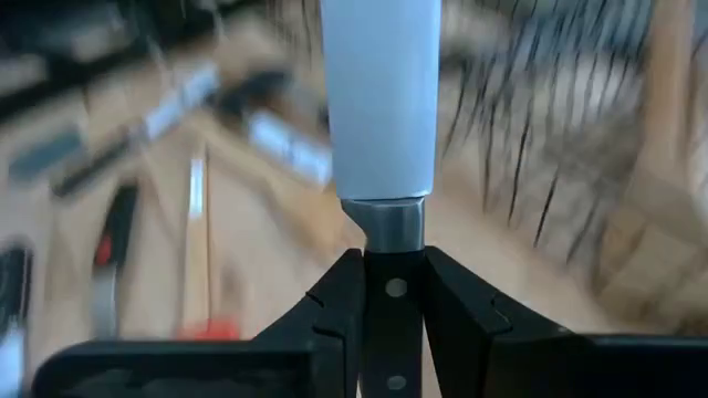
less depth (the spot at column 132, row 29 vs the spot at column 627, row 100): the spot at column 627, row 100
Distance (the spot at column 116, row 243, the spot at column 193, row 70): 31.3 cm
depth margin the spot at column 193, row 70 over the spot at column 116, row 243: 20.5 cm
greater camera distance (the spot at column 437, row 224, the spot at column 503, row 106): the spot at column 503, row 106
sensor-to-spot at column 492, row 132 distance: 37.3 cm
